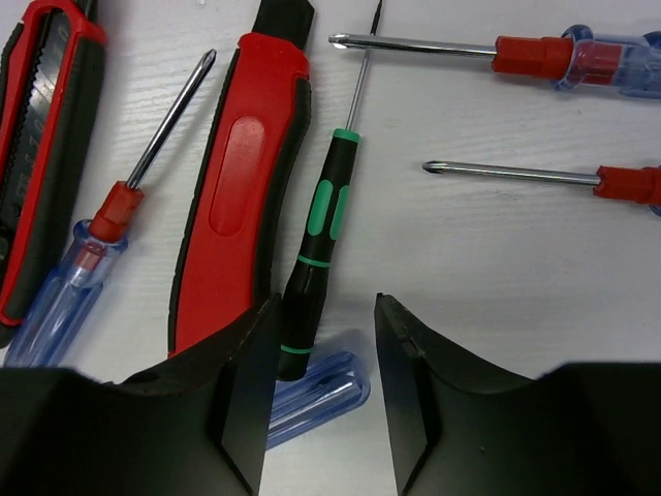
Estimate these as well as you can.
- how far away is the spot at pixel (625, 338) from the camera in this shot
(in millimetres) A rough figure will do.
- 157 millimetres
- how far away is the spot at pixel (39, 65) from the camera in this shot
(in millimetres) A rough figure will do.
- 147 millimetres
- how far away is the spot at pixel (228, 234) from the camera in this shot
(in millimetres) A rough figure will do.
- 147 millimetres
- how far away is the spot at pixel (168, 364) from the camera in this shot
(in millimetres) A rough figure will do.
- 84 millimetres
